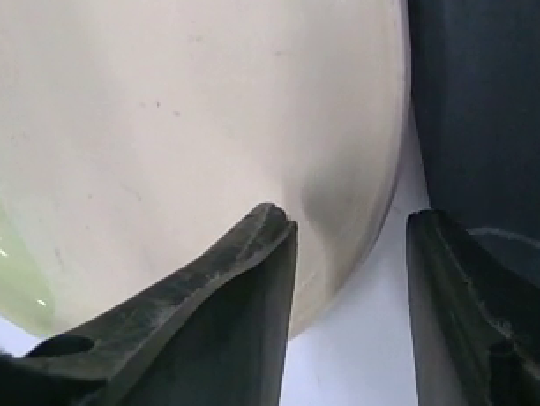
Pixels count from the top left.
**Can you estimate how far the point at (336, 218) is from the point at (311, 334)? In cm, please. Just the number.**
4.6

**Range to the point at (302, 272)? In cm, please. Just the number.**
17.5

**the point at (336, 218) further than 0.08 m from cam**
yes

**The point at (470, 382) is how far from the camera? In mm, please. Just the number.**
74

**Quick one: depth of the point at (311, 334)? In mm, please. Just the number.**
194

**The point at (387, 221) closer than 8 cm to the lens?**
no

